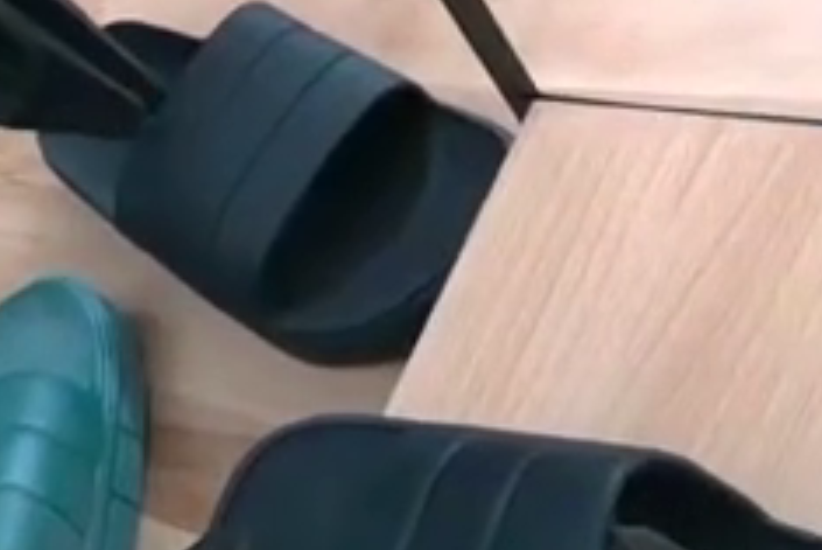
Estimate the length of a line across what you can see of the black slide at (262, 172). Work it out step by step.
Actual span ≈ 9.0 cm
Opposite edges: (199, 292), (333, 42)
Apparent span = √((333 − 199)² + (292 − 42)²) = 284 px
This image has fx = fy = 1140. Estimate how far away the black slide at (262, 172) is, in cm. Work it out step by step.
Depth = focal length × actual span / apparent span = 1140 × 9.0 / 284 = 36.1 cm
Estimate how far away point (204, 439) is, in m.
0.392
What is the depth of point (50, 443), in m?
0.372
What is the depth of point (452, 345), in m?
0.295
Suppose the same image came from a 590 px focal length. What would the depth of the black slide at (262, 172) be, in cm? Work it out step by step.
Depth = focal length × actual span / apparent span = 590 × 9.0 / 284 = 18.7 cm
